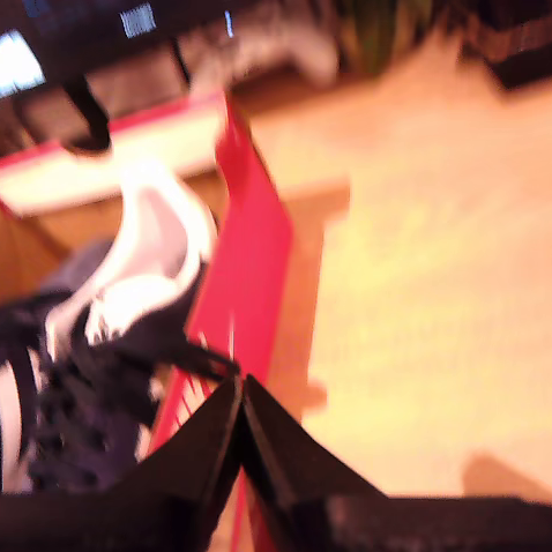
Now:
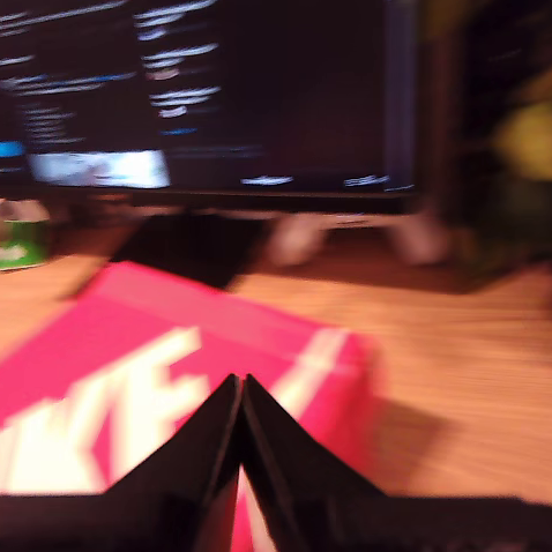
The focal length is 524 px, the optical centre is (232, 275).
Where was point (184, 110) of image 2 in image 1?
out of view
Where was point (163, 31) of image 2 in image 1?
out of view
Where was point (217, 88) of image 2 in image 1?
out of view
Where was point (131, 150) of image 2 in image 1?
out of view
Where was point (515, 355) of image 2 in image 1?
[424, 107]
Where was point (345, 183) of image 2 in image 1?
out of view
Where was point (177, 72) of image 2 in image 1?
out of view
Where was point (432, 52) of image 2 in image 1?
out of view
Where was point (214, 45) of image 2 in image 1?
out of view
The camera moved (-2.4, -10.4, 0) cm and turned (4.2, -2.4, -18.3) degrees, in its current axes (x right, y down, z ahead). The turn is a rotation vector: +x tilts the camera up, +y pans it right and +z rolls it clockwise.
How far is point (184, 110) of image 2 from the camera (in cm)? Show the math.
Match in image 1: out of view, so can't triangulate
Depth by eye ~ 42.1 cm
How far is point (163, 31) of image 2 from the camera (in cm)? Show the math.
Match in image 1: out of view, so can't triangulate
Depth by eye ~ 39.4 cm
